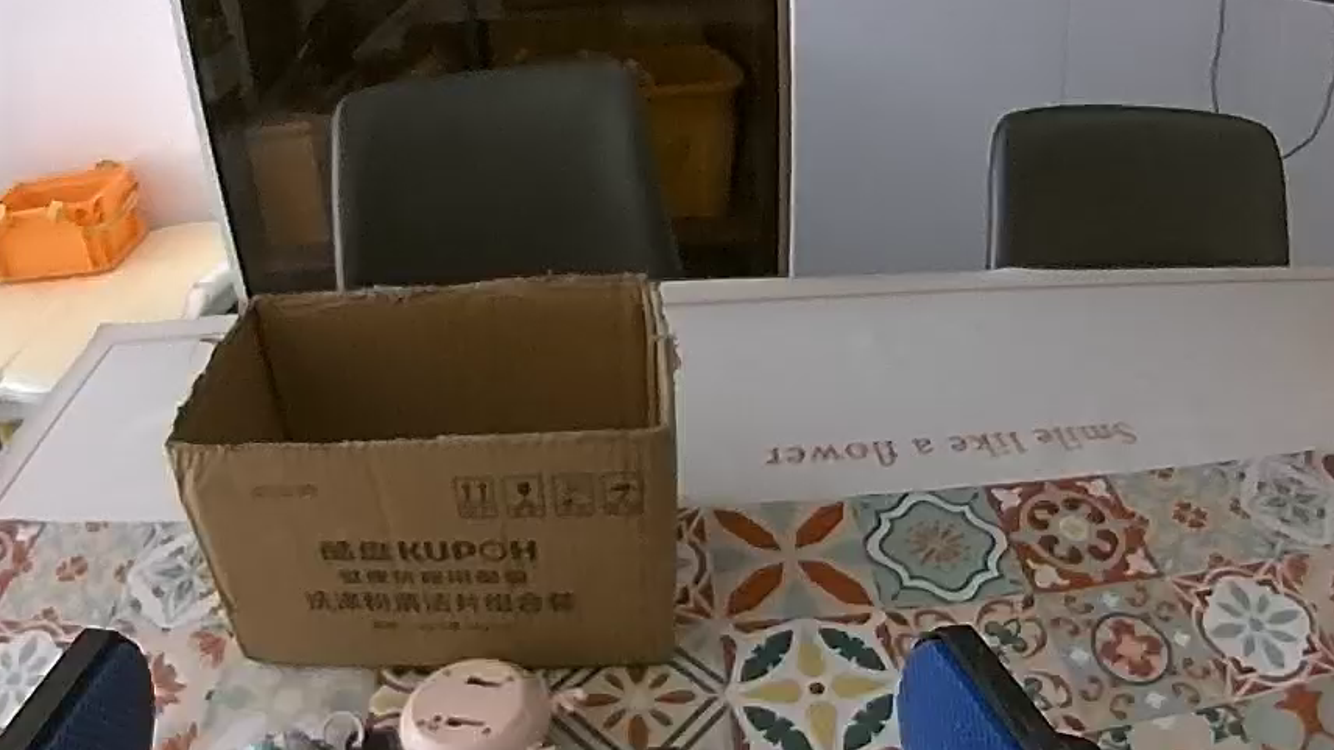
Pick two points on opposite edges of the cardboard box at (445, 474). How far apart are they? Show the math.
Real span ≈ 22.8 cm
Edges: (179, 482), (674, 469)
Span in pixels = sqrt((674 - 179)^2 + (482 - 469)^2) = 495 px
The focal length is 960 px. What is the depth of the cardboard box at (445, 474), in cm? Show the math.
Depth = focal length * real span / span in pixels = 960 * 22.8 / 495 = 44.2 cm
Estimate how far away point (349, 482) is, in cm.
42.1
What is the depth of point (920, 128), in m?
1.18
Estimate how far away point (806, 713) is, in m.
0.44
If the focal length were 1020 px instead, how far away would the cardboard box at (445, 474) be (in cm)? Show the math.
Depth = focal length * real span / span in pixels = 1020 * 22.8 / 495 = 47.0 cm
